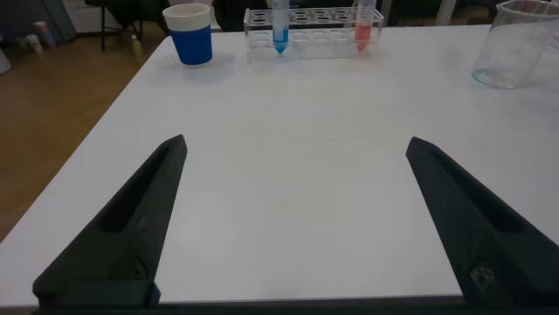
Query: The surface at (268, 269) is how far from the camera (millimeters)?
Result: about 228 millimeters
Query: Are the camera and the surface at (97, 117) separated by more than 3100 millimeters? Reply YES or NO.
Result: NO
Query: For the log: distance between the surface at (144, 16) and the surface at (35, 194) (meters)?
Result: about 1.892 meters
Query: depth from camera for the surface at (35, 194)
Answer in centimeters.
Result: about 124.7 centimeters
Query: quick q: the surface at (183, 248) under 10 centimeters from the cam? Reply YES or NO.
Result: NO
